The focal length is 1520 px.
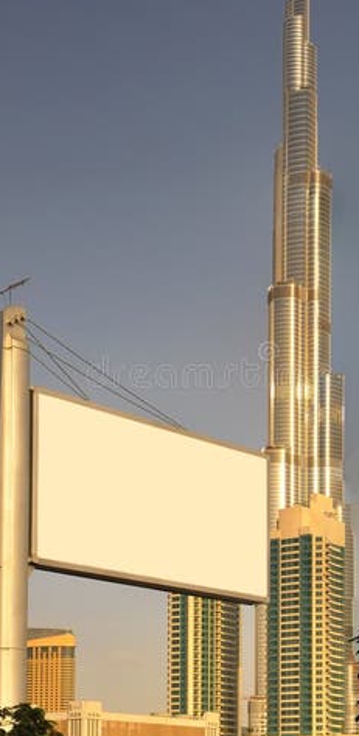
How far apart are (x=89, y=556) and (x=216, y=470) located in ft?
27.6

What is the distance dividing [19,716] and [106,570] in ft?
48.3

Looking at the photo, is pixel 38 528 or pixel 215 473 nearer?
pixel 38 528

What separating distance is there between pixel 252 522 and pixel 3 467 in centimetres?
1435

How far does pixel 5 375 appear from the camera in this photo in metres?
48.5

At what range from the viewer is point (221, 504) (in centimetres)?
5793

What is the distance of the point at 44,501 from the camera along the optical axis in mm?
49280

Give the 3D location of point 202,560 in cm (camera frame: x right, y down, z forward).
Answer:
(88, 724, 5717)

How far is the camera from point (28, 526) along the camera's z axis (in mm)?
48854

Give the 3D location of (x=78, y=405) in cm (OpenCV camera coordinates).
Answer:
(-339, 126, 5125)

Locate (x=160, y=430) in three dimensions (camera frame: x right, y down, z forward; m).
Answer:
(-0.68, 2.27, 55.35)

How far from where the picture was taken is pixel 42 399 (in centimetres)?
4968

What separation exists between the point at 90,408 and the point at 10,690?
10073 millimetres

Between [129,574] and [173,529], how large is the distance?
317 cm

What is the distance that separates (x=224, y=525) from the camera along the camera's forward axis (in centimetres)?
5812

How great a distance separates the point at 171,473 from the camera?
55749mm

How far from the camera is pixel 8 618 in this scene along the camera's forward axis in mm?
47121

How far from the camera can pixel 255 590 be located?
5950cm

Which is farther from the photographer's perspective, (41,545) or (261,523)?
(261,523)

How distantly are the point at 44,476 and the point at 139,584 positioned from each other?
24.1ft

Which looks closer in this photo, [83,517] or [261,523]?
[83,517]
